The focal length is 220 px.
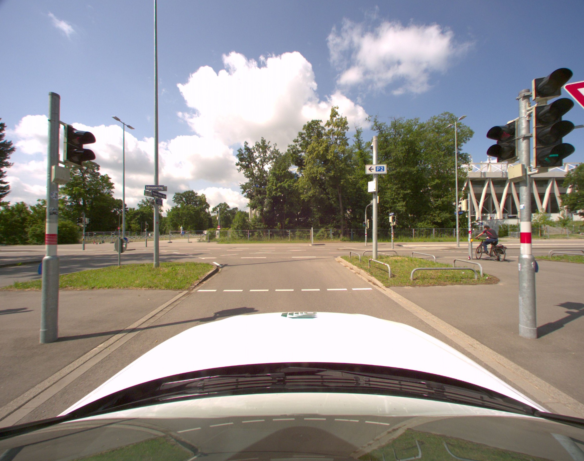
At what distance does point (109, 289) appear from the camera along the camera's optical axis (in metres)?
5.83

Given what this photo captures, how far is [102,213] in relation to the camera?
6095cm

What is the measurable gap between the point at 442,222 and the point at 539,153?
4336 centimetres

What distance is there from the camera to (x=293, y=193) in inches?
1480

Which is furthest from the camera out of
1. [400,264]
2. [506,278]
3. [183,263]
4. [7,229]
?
[7,229]

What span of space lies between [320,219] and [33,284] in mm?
35556

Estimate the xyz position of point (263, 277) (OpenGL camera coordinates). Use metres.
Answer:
(-1.13, -1.64, -7.49)

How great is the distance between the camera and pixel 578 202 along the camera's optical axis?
174 ft

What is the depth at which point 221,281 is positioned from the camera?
696 centimetres

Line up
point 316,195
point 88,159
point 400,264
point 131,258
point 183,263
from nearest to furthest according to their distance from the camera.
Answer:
point 88,159 → point 400,264 → point 183,263 → point 131,258 → point 316,195

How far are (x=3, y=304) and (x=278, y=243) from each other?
28.2 metres

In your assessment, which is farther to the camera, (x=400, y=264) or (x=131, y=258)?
(x=131, y=258)

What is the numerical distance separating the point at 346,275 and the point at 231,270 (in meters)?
4.62

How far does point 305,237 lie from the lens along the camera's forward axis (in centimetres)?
3835

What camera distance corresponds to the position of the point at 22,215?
36060 mm

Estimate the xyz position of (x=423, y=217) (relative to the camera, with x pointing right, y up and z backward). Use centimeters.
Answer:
(2271, 200, -3898)

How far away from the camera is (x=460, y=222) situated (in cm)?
3790

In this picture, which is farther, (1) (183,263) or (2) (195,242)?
(2) (195,242)

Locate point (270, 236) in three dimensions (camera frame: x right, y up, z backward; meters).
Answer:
(-4.73, -1.33, -40.64)

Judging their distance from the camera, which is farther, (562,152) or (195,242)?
(195,242)

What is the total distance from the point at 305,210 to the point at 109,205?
60.9 m

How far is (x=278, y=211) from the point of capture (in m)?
40.3

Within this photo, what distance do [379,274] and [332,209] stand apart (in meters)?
32.4
